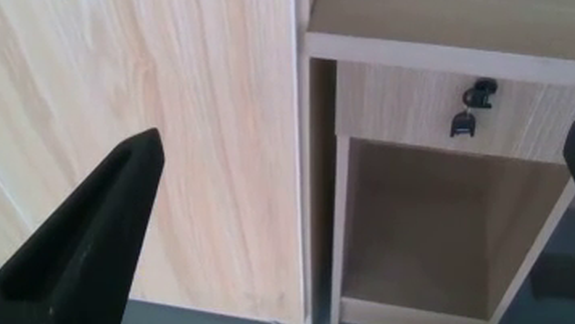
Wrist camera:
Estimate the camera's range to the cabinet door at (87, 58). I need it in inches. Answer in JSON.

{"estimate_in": 21.8}

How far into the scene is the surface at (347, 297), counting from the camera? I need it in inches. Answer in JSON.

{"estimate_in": 36.7}

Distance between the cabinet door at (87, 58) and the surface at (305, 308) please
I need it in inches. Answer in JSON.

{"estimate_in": 21.3}

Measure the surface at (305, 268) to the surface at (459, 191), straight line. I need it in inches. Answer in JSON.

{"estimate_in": 16.5}

